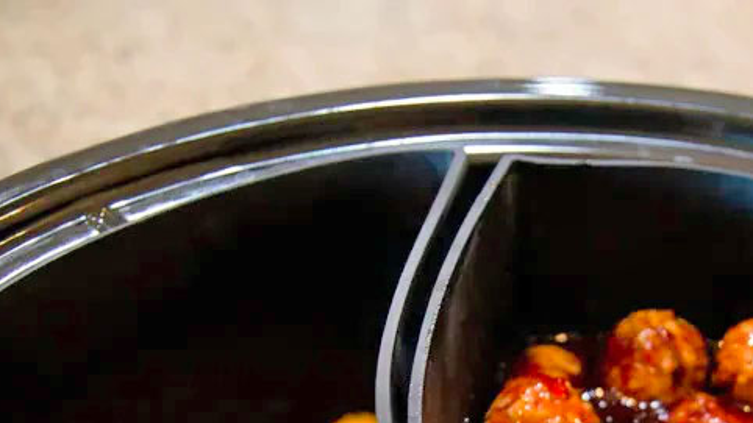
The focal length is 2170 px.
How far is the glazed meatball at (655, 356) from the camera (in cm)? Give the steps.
Endpoints: (603, 356), (709, 356)
Physical size: about 2.5 cm
Size in the image = 709 - 603 = 106 px
Distance = focal length * physical size / size in the image = 2170 * 2.5 / 106 = 51.2 cm
